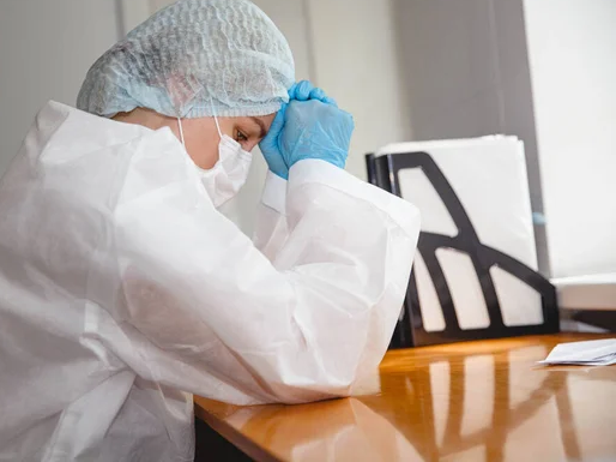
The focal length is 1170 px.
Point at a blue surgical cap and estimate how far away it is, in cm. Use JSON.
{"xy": [194, 64], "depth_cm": 136.8}
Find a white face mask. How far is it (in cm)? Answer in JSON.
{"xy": [224, 168], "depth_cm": 141.1}
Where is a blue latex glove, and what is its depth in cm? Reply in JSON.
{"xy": [278, 124], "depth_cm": 146.2}
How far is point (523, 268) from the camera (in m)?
1.598
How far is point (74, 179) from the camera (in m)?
1.141
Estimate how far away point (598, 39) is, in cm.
166.2
